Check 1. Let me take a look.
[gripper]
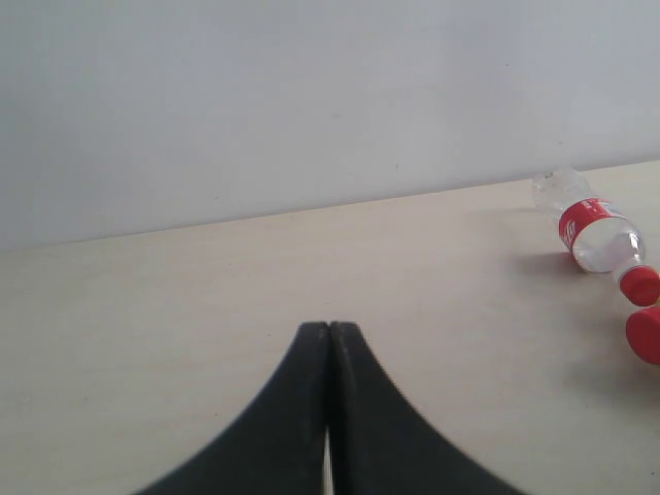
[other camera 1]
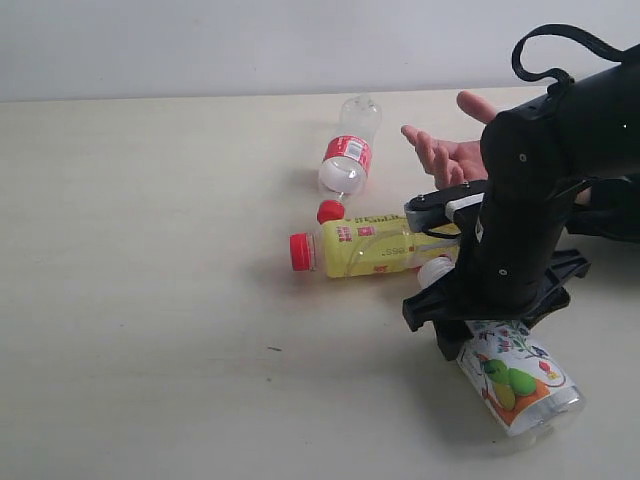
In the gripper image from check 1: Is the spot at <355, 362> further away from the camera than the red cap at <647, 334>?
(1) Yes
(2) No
(2)
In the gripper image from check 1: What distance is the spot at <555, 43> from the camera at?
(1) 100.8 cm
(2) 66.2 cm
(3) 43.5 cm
(2)
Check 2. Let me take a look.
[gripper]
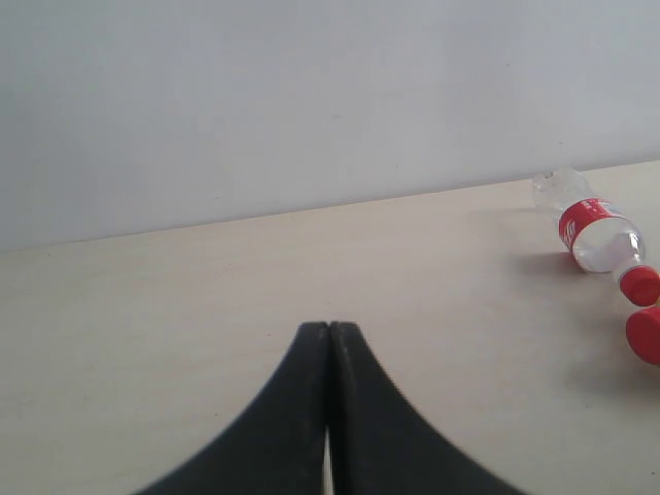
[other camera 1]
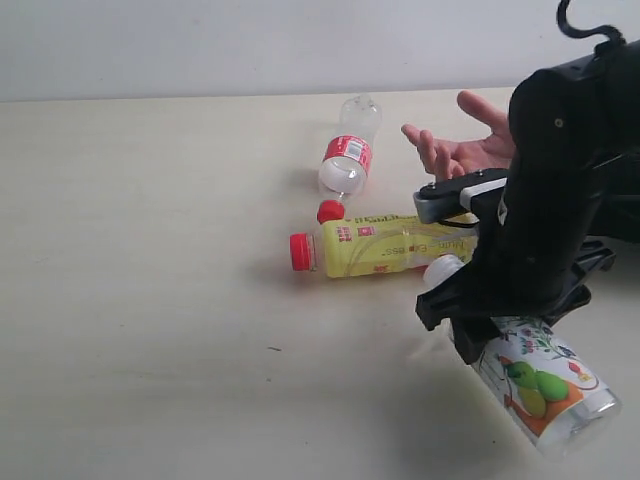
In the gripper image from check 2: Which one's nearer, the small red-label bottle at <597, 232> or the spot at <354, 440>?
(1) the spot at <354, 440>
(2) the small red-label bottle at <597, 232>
(1)
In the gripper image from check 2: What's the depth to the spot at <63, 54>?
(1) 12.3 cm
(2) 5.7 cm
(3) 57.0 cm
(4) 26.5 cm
(3)
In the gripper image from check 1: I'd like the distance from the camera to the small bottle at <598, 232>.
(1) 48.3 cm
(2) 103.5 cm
(1)
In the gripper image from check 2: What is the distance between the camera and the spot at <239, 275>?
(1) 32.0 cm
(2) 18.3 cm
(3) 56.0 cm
(3)
